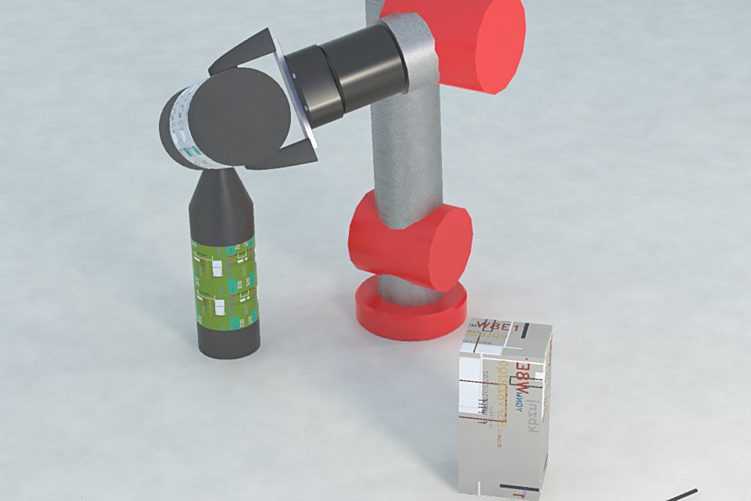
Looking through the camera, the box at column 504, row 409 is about 1.6 m away.
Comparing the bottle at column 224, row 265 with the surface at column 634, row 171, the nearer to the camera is the bottle at column 224, row 265.
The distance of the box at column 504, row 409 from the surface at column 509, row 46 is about 0.4 m.
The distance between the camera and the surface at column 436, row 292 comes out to 2.0 m.
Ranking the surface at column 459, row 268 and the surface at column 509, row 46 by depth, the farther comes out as the surface at column 459, row 268.
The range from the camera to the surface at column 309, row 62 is 1.6 m.
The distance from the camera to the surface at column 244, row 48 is 1.6 m.
